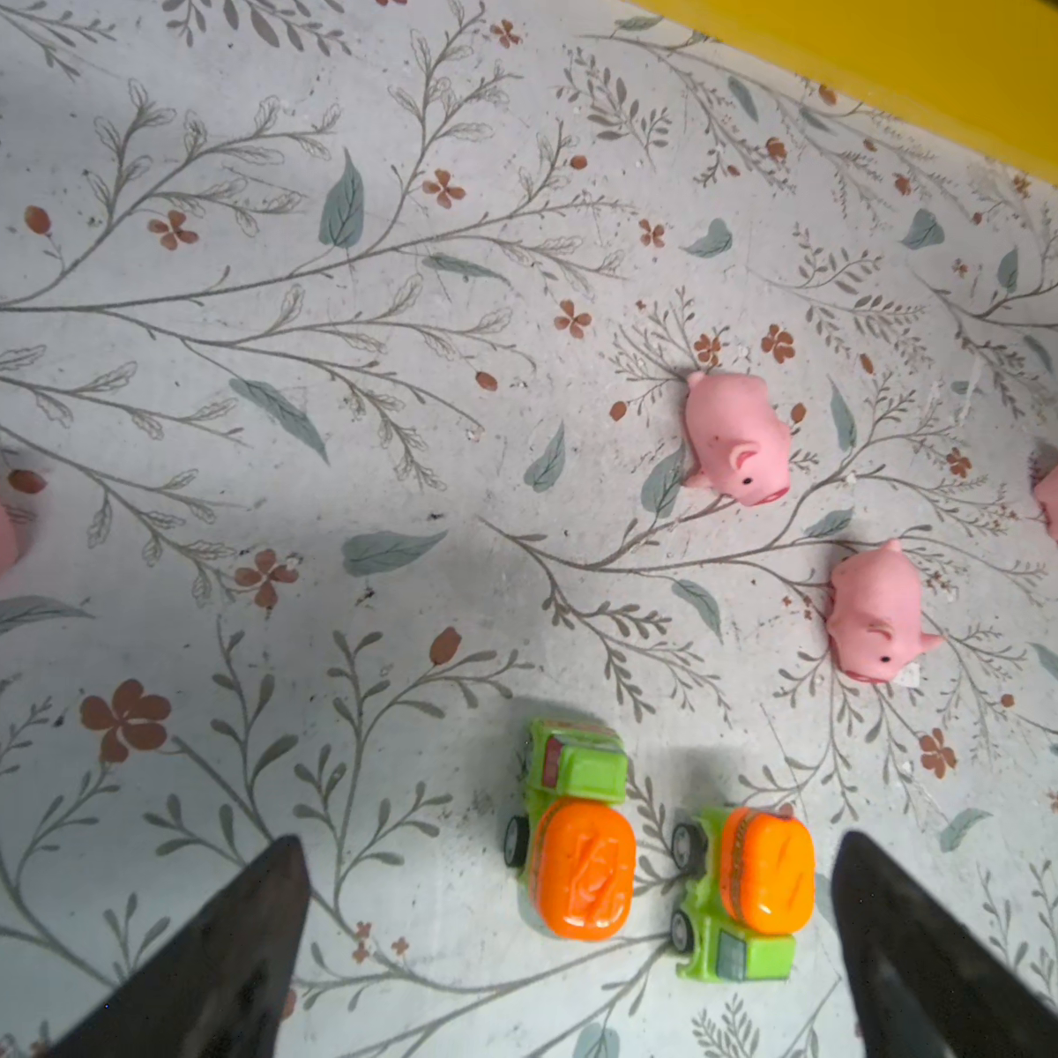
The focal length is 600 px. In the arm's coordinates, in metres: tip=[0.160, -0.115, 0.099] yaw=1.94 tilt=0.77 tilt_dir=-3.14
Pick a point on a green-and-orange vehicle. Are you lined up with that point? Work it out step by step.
Green-and-orange vehicle: at (571, 850)
Where the gripper would land if lowered straight down: (465, 786)
Gap right in the image ≈ 0.020 m
Gap up in the image ≈ -0.011 m
Image right, in the arm's axes = (cos(yaw), sin(yaw)) = (cos(1.94), sin(1.94)) = (-0.361, 0.933)
Image up, in the arm's axes = (-sin(yaw), cos(yaw)) = (-0.933, -0.361)
Move = gap right × image right + gap up × image up = 0.020 × (-0.361, 0.933) + (-0.011) × (-0.933, -0.361) = (0.003, 0.023) m
Target = tip + move = (0.160, -0.115) + (0.003, 0.023) = (0.163, -0.092) m
Distance to move = √(0.003² + 0.023²) = 0.023 m
Lined up (within 0.02 m)? 0.023 ≥ 0.02, so no
